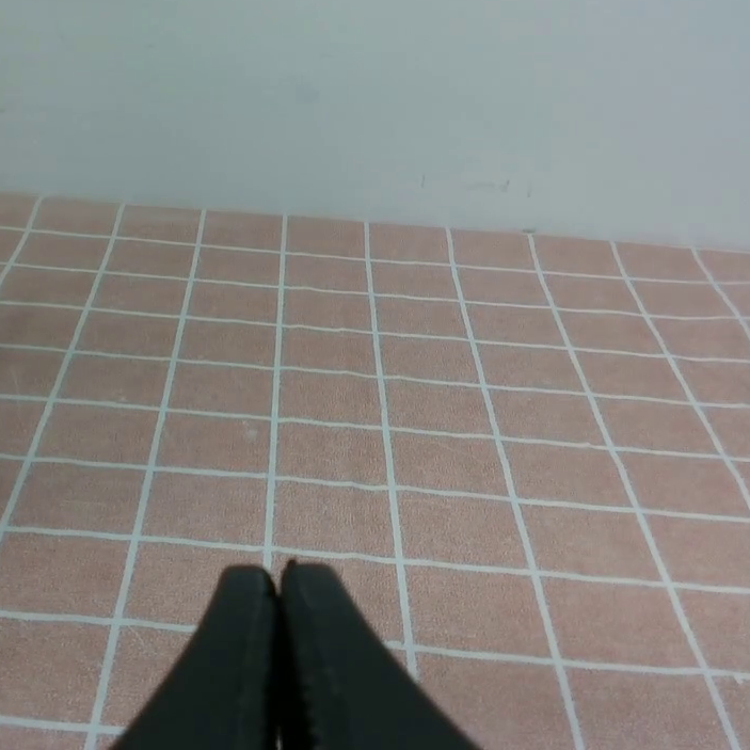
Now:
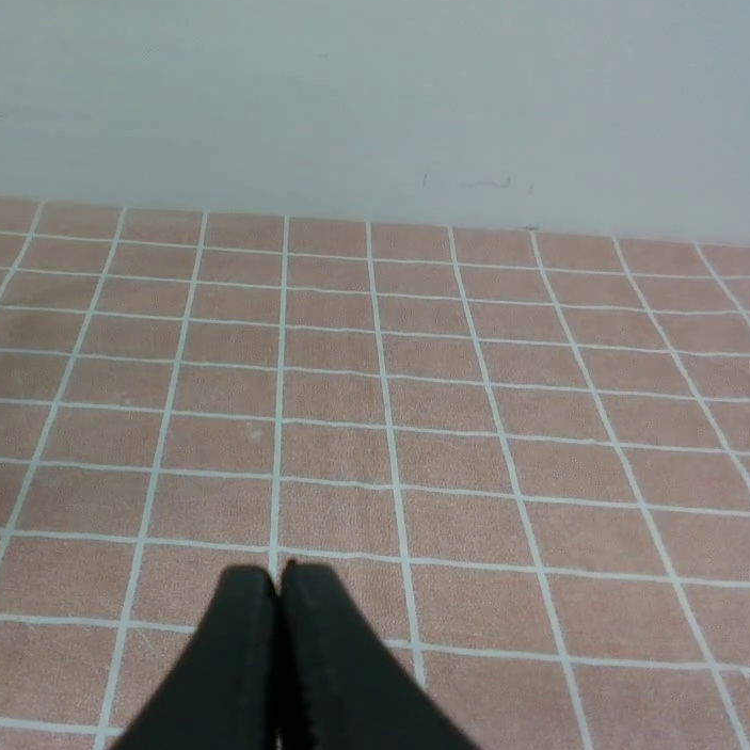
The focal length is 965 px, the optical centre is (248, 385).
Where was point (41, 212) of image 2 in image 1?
[38, 208]
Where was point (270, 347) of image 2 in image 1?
[267, 346]
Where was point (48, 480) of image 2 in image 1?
[42, 476]
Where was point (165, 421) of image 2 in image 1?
[161, 419]
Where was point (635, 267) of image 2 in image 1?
[632, 271]
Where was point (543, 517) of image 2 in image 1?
[538, 520]
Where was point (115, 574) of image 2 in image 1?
[109, 571]
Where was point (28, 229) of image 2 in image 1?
[25, 225]
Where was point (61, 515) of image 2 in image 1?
[55, 512]
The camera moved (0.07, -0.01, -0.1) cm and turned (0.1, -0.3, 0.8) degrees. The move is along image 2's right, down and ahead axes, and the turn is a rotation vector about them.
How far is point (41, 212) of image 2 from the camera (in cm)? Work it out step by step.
Same point in image 1: (38, 208)
Lens distortion: small
With the camera's turn undone = (38, 208) rotated by (-0.1, 0.3, -0.8) degrees = (41, 213)
Disparity in y = 213 - 212 = 1 px, too small to triangulate
Depth by eye ~ 57.3 cm
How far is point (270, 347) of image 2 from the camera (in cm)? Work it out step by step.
Same point in image 1: (267, 346)
Lens distortion: small
With the camera's turn undone = (267, 346) rotated by (-0.1, 0.3, -0.8) degrees = (272, 347)
Disparity in x = 272 - 270 = 2 px, too small to triangulate
Depth by eye ~ 46.7 cm
